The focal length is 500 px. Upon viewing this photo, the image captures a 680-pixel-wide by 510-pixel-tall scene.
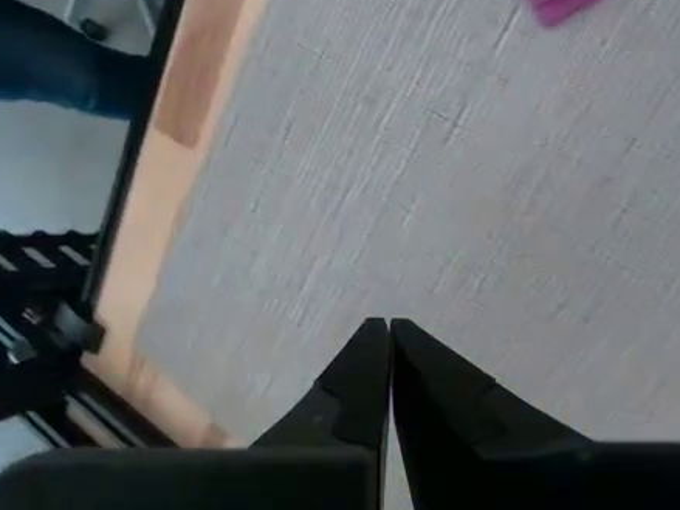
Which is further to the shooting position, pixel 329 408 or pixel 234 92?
pixel 234 92

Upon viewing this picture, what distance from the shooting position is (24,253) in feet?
1.744

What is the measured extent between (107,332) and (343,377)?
0.392m

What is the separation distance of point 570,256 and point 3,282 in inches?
19.17

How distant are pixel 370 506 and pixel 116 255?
1.345 ft

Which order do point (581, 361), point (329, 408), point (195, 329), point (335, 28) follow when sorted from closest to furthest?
point (329, 408) → point (581, 361) → point (335, 28) → point (195, 329)

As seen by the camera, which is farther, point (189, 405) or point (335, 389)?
point (189, 405)

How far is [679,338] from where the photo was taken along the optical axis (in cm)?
24.1

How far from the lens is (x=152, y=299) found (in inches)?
15.37

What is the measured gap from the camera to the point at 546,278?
0.266m

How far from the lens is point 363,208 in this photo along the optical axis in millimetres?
310

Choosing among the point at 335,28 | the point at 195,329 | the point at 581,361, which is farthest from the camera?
the point at 195,329

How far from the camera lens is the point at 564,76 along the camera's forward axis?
0.256m

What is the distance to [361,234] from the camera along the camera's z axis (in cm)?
31.1

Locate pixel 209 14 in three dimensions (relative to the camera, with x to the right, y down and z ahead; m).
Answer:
(-0.090, -0.167, 0.351)

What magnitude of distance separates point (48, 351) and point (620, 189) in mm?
441

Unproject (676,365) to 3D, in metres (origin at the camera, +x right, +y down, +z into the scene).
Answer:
(0.164, 0.053, 0.243)

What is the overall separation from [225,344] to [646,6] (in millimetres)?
318

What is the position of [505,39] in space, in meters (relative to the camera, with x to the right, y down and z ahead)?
(0.088, -0.115, 0.268)

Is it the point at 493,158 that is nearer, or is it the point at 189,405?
the point at 493,158

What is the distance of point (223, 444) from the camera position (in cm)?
36.9

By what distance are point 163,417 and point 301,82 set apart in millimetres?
272

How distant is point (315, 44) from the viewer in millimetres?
317
